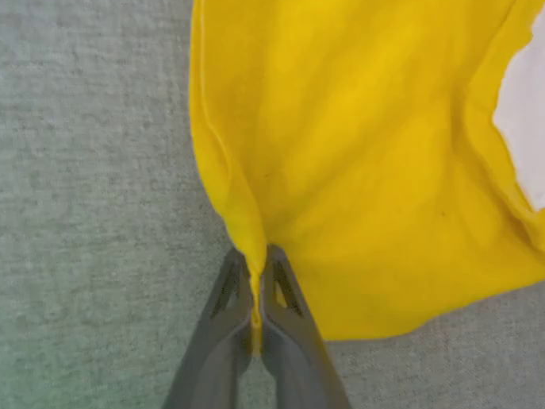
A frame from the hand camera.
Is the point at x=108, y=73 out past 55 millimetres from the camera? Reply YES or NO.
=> YES
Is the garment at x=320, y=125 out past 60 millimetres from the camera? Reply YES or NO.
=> YES
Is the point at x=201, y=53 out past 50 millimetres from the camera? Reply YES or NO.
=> YES
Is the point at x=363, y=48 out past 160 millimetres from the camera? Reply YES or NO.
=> NO
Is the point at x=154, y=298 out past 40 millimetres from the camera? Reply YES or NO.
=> YES
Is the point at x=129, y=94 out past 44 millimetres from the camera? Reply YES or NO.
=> YES
